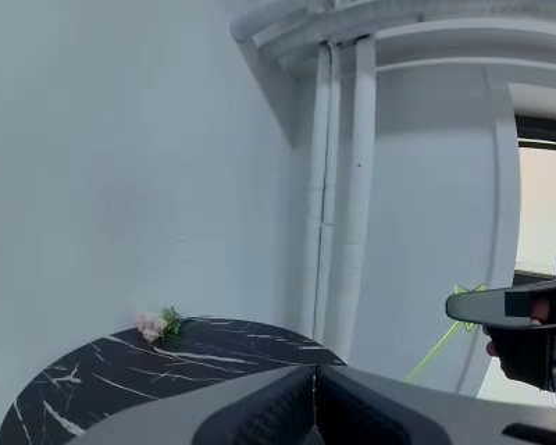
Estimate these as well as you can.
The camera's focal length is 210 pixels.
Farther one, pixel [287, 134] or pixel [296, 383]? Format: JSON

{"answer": "pixel [287, 134]"}

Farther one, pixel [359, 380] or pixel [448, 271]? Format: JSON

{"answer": "pixel [448, 271]"}

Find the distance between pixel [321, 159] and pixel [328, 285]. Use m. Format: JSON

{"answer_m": 0.581}

